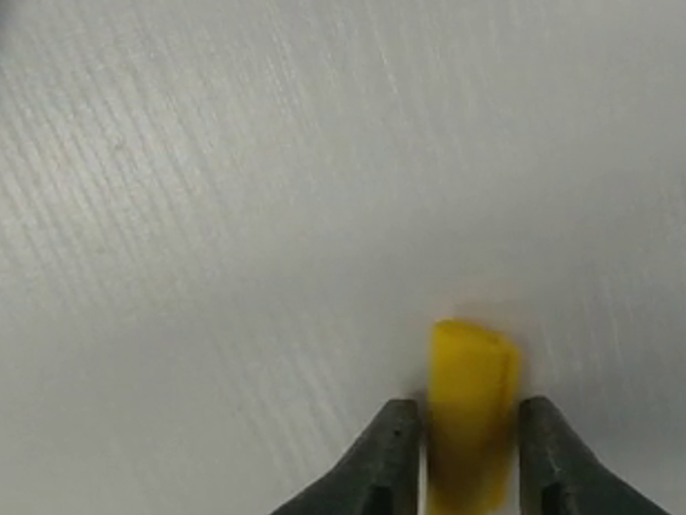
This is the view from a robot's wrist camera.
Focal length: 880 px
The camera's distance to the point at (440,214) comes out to 0.14 m.
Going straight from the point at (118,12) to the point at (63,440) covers 0.07 m.
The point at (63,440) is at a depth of 0.16 m.
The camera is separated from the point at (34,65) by 0.14 m.
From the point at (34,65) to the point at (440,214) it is 0.07 m.
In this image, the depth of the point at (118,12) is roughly 0.14 m.
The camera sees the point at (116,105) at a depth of 0.14 m.
